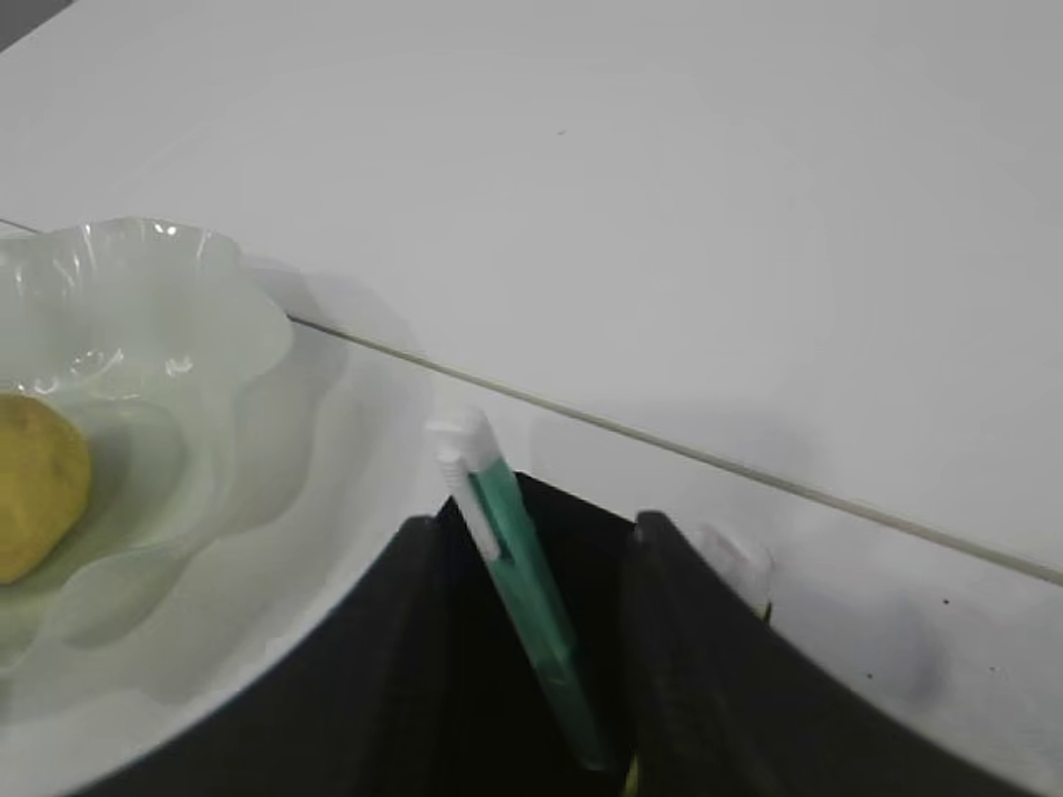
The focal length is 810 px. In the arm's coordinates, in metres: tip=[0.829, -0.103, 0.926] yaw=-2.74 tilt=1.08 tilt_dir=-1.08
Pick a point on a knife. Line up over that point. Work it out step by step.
Knife: pixel (517, 567)
Where the gripper would land: (600, 733)
Gap right in the image: about -0.013 m
Gap up in the image: about 0.026 m
Image right, in the arm's axes = (cos(yaw), sin(yaw)) = (cos(-2.74), sin(-2.74)) = (-0.920, -0.391)
Image up, in the arm's axes = (-sin(yaw), cos(yaw)) = (0.391, -0.920)
Move = gap right * image right + gap up * image up = -0.013 * (-0.920, -0.391) + 0.026 * (0.391, -0.920) = (0.022, -0.019) m
Target = tip + move = (0.829, -0.103) + (0.022, -0.019) = (0.851, -0.122) m
Distance to move = sqrt(0.022^2 + (-0.019)^2) = 0.029 m
Lined up before the move (within 0.02 m)? 0.029 >= 0.02, so no
